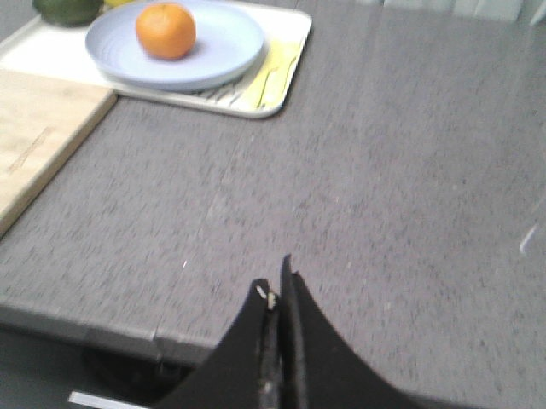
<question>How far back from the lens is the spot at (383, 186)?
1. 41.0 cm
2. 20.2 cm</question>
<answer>1</answer>
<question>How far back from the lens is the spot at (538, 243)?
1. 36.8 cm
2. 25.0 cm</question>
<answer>1</answer>
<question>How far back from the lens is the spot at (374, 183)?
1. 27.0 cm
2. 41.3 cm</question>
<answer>2</answer>
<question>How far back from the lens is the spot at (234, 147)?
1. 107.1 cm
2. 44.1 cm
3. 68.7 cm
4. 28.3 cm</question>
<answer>2</answer>
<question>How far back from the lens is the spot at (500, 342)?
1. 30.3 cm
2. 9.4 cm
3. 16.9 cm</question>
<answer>1</answer>
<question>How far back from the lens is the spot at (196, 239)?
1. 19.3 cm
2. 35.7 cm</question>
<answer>2</answer>
